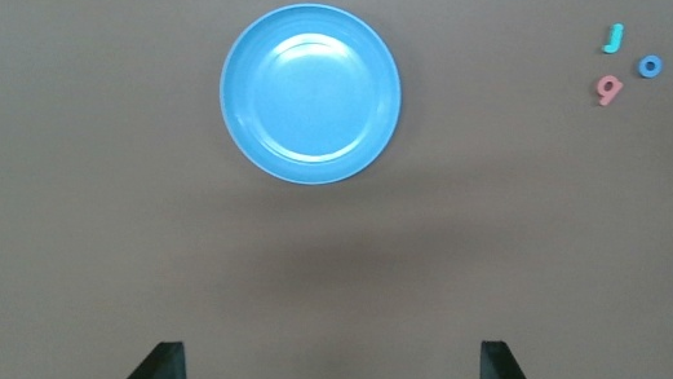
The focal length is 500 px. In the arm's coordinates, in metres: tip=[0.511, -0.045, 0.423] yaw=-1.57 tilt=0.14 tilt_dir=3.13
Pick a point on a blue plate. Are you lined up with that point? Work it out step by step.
Blue plate: pixel (311, 95)
Where the gripper would land: (357, 133)
Offset right in the picture ≈ -0.051 m
Offset up in the picture ≈ 0.045 m
Picture right, in the arm's axes = (cos(yaw), sin(yaw)) = (cos(-1.57), sin(-1.57)) = (0.001, -1.000)
Picture up, in the arm's axes = (-sin(yaw), cos(yaw)) = (1.000, 0.001)
Move = offset right * picture right + offset up * picture up = -0.051 * (0.001, -1.000) + 0.045 * (1.000, 0.001) = (0.045, 0.051) m
Goal = tip + move = (0.511, -0.045) + (0.045, 0.051) = (0.556, 0.006) m
Length of the move = sqrt(0.045^2 + 0.051^2) = 0.068 m
Lined up (within 0.02 m)? 0.068 >= 0.02, so no
